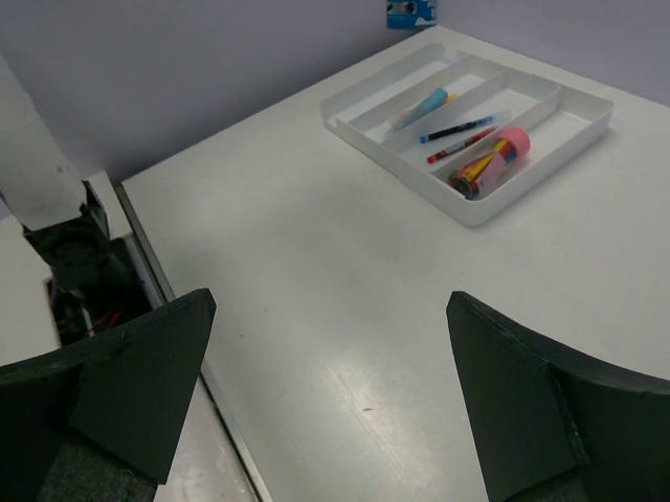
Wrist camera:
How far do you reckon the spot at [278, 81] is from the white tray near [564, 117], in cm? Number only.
50.0

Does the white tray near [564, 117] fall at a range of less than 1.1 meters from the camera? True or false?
true

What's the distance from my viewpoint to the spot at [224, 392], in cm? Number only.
41.0

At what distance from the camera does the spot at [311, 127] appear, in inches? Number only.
27.0

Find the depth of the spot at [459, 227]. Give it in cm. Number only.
49.4

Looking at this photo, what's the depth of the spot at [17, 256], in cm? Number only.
59.1

